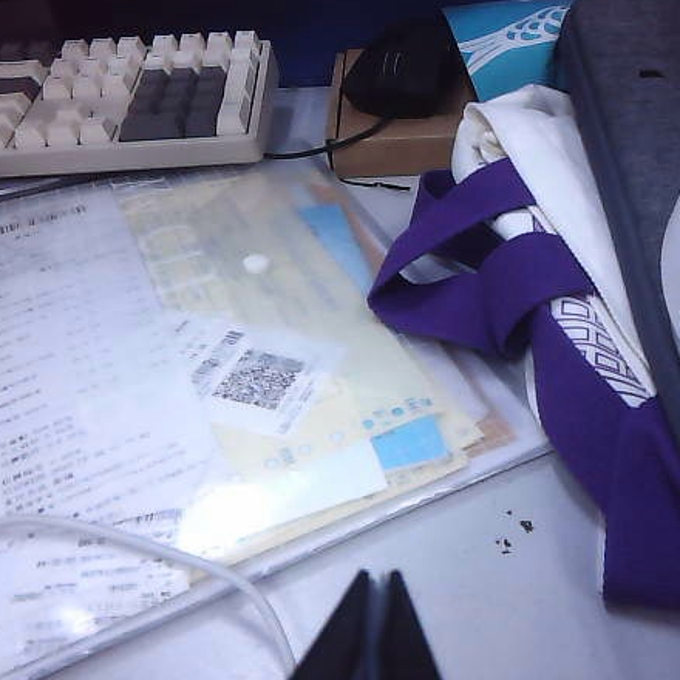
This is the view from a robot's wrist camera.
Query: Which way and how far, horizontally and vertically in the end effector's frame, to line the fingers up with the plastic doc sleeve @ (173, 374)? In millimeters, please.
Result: It's 107 millimeters left and 96 millimeters down.
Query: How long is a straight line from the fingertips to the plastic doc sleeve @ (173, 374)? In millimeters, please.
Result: It measures 225 millimeters.
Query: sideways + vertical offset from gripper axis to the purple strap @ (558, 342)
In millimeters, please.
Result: It's 49 millimeters right and 67 millimeters down.
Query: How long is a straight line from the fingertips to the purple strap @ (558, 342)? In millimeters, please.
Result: It measures 178 millimeters.
